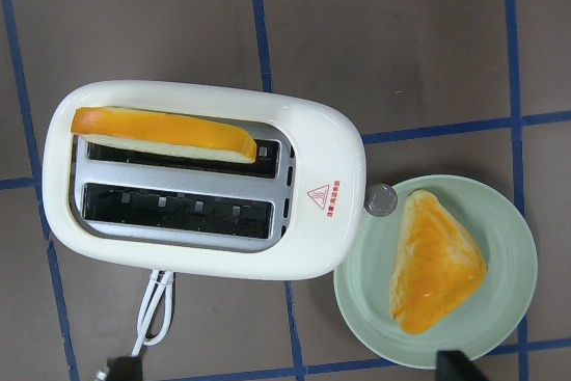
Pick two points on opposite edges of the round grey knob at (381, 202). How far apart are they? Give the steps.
True size ~ 2.4 cm
Opposite edges: (381, 184), (381, 217)
Apparent size = 217 - 184 = 33 px
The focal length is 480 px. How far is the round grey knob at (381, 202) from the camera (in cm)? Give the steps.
Depth = focal length * true size / apparent size = 480 * 2.4 / 33 = 34.9 cm
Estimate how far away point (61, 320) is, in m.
0.52
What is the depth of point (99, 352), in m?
0.52
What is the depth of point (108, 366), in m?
0.53
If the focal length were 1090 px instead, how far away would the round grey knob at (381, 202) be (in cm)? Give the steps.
Depth = focal length * true size / apparent size = 1090 * 2.4 / 33 = 79.3 cm
